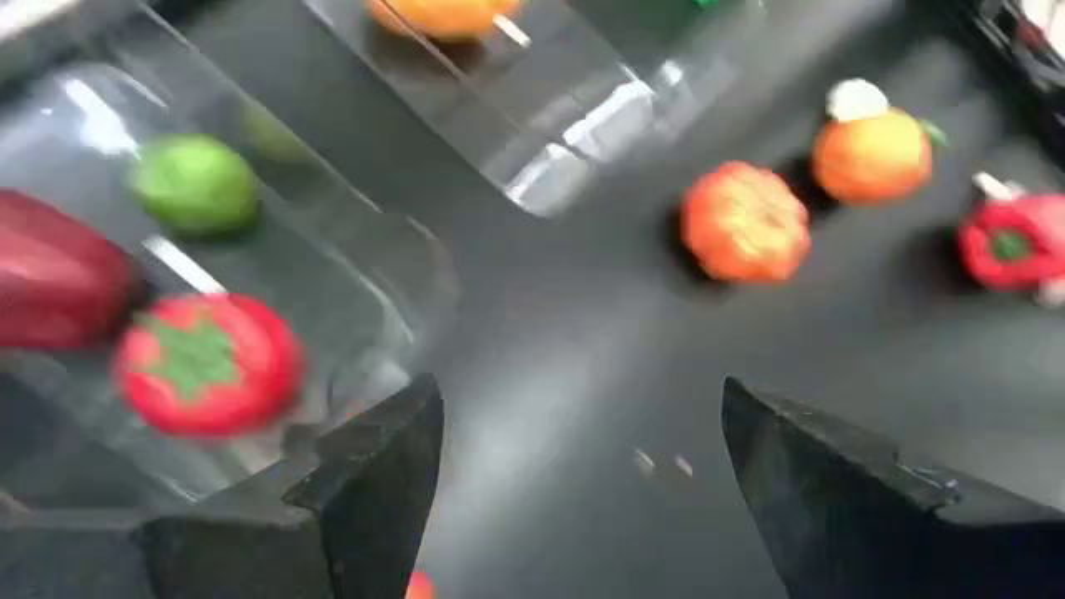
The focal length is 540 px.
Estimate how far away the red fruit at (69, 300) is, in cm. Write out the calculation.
Real size ~ 5.8 cm
Edge pixels: (69, 217), (69, 348)
Apparent size = 348 - 217 = 131 px
Depth = focal length * real size / apparent size = 540 * 5.8 / 131 = 23.9 cm
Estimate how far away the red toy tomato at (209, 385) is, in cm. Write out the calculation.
Real size ~ 6.1 cm
Edge pixels: (209, 295), (209, 435)
Apparent size = 435 - 295 = 140 px
Depth = focal length * real size / apparent size = 540 * 6.1 / 140 = 23.5 cm
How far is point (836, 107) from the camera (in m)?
0.450
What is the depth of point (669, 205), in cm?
39.1
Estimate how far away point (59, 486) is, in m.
0.257
